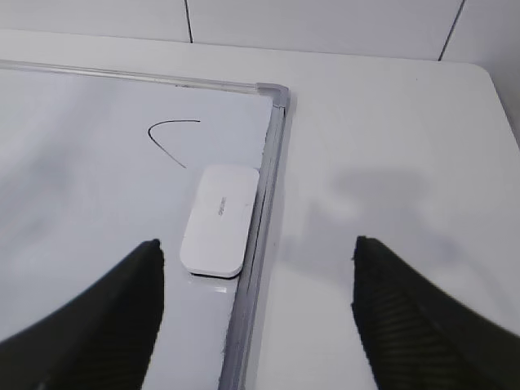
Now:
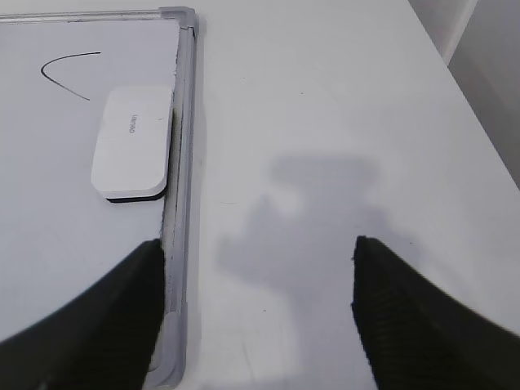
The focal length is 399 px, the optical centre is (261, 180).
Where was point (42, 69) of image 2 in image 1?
[149, 131]
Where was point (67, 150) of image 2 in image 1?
[161, 215]
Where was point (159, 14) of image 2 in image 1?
[256, 89]
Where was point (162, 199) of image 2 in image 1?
[236, 279]
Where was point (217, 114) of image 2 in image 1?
[296, 198]
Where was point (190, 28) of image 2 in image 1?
[282, 107]
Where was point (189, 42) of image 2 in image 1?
[279, 121]
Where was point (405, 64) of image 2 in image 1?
[488, 173]
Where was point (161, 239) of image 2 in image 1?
[231, 322]
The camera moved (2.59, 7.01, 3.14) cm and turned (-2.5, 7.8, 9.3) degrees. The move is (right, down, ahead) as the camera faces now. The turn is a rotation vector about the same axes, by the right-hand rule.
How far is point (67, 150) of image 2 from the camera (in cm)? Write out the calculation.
In image 1: (161, 215)
Lens distortion: small
Without the rotation = (161, 215) rotated by (2.5, -7.8, -9.3) degrees = (108, 220)
Parallax in y = 220 - 150 = 70 px
Pixels from centre = 220 - 180 = 40 px
Depth = (focal length × move down - pixels from centre × move ahead) / parallax = (399 × 7.01 - 40 × 3.14) / 70 = (2796.99 - 125.6) / 70 = 2671.39 / 70 = 38.2 cm
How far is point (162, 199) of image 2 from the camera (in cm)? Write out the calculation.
In image 1: (236, 279)
Lens distortion: small
Without the rotation = (236, 279) rotated by (2.5, -7.8, -9.3) degrees = (197, 269)
Parallax in y = 269 - 199 = 70 px
Pixels from centre = 269 - 180 = 89 px
Depth = (focal length × move down - pixels from centre × move ahead) / parallax = (399 × 7.01 - 89 × 3.14) / 70 = (2796.99 - 279.46) / 70 = 2517.53 / 70 = 36.0 cm
